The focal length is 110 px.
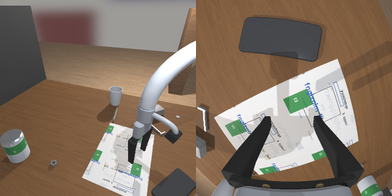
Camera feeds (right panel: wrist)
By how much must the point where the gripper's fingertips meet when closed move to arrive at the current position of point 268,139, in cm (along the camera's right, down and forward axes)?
(-5.3, 5.6, 7.1)

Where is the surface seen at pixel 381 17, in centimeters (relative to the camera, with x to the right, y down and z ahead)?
(21.0, -19.1, 16.2)

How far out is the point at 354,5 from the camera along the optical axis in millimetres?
158

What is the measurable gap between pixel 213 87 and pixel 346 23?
304 mm

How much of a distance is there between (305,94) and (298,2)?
18.2cm

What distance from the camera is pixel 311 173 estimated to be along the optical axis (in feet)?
0.894

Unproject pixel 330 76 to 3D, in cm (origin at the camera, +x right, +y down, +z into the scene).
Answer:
(6.7, -4.0, 20.0)

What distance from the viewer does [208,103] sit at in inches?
8.23

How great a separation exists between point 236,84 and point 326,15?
22.0cm

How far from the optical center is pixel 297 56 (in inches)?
7.17

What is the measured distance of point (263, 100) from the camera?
0.210 m

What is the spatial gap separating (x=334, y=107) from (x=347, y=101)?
1.24 inches

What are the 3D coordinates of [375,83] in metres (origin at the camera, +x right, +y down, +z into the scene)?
(0.182, -0.034, 0.206)

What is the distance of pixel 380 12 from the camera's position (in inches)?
6.23

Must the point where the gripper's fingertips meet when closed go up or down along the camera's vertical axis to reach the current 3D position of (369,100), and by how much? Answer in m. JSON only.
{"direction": "up", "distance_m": 0.030}

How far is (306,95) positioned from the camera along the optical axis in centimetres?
20.9

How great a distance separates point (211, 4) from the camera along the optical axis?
14.5 cm

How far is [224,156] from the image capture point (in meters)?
0.252

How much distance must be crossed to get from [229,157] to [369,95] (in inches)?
15.48

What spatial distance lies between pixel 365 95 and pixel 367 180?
0.345 metres
